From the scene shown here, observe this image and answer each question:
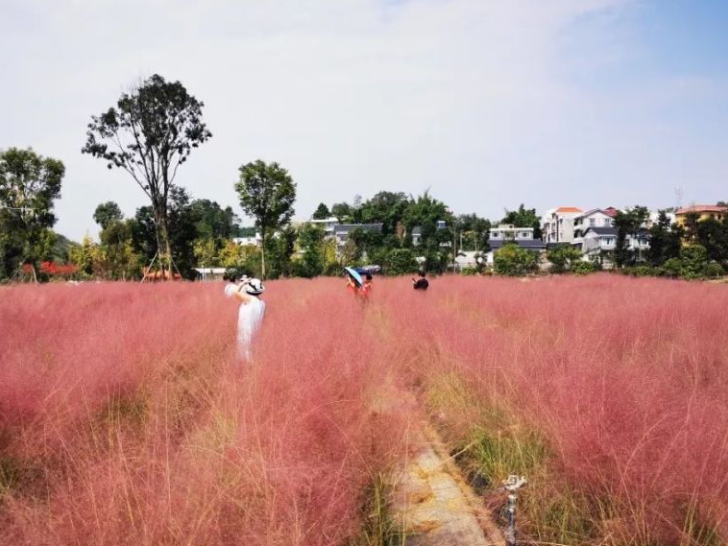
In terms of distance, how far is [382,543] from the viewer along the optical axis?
7.70ft

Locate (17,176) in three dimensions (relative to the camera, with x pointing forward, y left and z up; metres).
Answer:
(23.67, 17.83, 4.99)

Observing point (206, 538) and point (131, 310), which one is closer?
point (206, 538)

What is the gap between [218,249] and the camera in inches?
1709

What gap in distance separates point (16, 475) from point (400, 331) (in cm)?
496

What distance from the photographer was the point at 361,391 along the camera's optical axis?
3200 mm

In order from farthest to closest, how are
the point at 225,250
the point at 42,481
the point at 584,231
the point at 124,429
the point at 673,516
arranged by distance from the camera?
the point at 584,231 → the point at 225,250 → the point at 124,429 → the point at 42,481 → the point at 673,516

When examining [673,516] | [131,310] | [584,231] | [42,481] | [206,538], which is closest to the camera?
[206,538]

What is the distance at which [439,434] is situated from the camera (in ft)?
13.2

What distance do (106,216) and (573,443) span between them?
70913mm

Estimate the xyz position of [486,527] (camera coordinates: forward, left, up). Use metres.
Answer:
(2.64, -0.65, -1.36)

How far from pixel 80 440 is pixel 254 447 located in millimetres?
1175

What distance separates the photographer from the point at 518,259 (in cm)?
3689

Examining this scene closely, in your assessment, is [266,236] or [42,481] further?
[266,236]

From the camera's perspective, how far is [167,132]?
19.9 meters

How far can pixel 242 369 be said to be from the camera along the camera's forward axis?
12.4 feet

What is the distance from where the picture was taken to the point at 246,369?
3.57 metres

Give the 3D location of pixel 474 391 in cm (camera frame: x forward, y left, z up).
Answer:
(399, -88, -96)

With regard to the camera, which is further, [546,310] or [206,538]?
[546,310]

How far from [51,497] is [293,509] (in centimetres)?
109

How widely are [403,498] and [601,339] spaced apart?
2943mm

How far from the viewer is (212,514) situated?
1.69 metres

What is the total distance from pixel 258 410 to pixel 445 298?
937 cm
